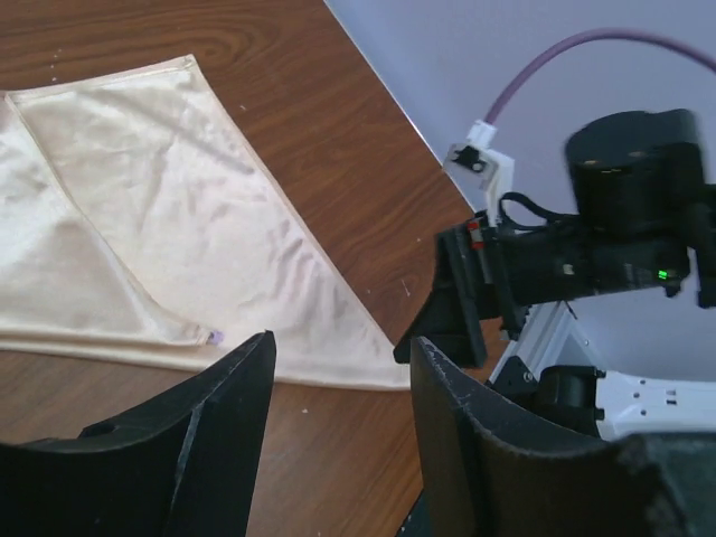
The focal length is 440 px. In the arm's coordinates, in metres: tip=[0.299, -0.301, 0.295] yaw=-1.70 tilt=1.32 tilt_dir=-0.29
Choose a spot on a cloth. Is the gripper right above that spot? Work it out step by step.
Cloth: at (154, 246)
Spot straight below the gripper: (171, 419)
Offset right in the image ≈ -0.042 m
Offset up in the image ≈ 0.150 m
Image right, in the arm's axes = (cos(yaw), sin(yaw)) = (cos(-1.70), sin(-1.70)) = (-0.129, -0.992)
Image up, in the arm's axes = (-sin(yaw), cos(yaw)) = (0.992, -0.129)
Move = offset right × image right + offset up × image up = -0.042 × (-0.129, -0.992) + 0.150 × (0.992, -0.129) = (0.154, 0.022) m
New position = tip + move = (0.299, -0.301) + (0.154, 0.022) = (0.453, -0.279) m
Distance to move = √(0.154² + 0.022²) = 0.156 m
Lined up (within 0.02 m)? 0.156 ≥ 0.02, so no
